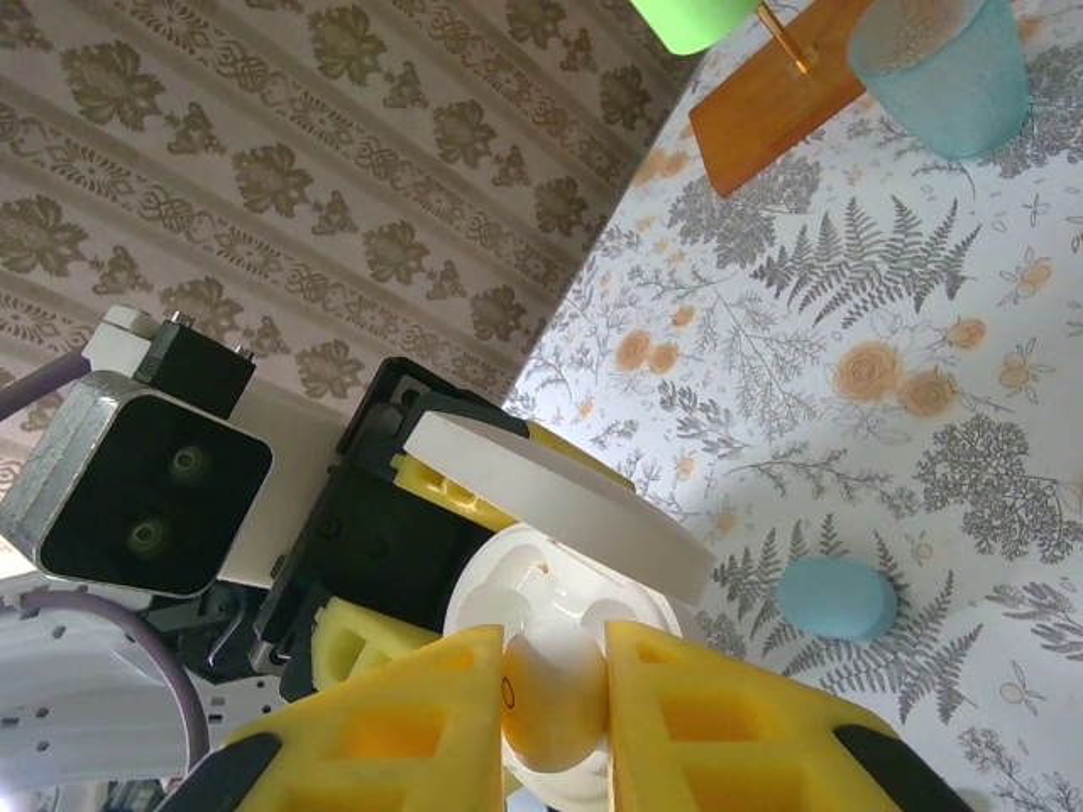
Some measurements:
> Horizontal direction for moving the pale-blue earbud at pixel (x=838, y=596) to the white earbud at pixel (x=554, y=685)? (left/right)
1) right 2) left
2) left
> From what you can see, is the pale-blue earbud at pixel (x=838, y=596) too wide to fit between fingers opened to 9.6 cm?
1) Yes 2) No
2) No
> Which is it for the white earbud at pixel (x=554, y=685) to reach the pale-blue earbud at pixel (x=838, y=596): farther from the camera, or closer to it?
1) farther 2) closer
1) farther
